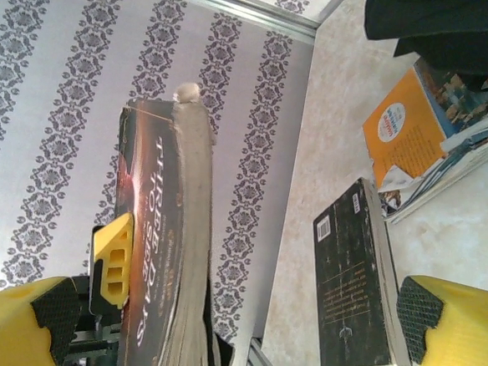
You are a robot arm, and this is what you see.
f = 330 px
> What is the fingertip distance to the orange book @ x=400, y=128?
Around 356 mm.
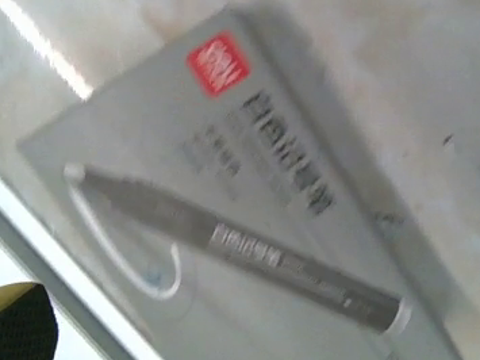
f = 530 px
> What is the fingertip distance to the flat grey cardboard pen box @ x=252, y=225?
Around 82 mm.
